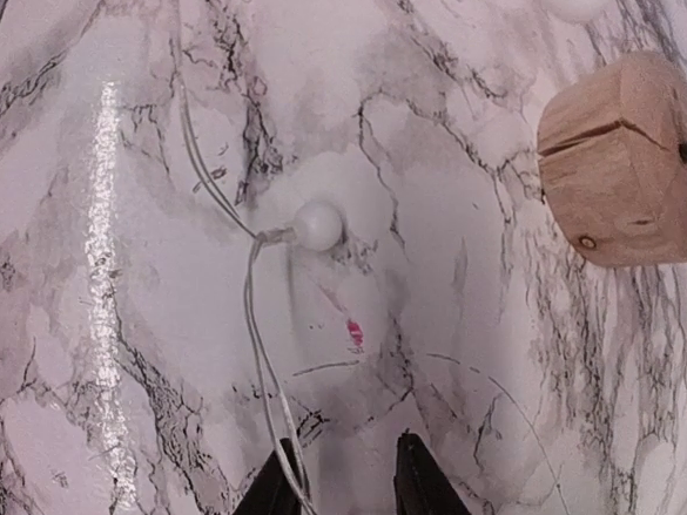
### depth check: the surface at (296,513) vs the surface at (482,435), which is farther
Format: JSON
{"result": "surface at (482,435)"}

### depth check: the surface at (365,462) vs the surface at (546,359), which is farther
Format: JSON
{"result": "surface at (546,359)"}

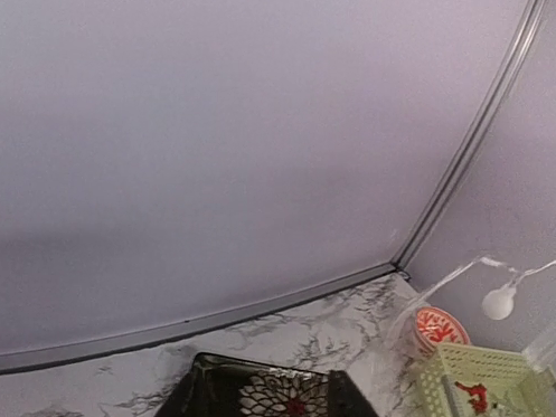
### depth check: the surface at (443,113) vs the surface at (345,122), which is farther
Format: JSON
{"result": "surface at (443,113)"}

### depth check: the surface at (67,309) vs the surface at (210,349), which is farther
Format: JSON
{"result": "surface at (210,349)"}

